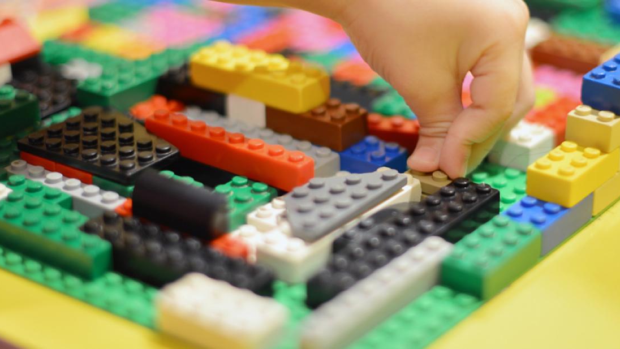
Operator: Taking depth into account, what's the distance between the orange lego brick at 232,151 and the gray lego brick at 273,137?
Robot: about 0.9 in
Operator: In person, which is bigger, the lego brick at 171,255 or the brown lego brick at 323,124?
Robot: the lego brick
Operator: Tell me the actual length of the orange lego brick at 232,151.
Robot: about 2.3 in
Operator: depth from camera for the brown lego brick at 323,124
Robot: about 19.3 in
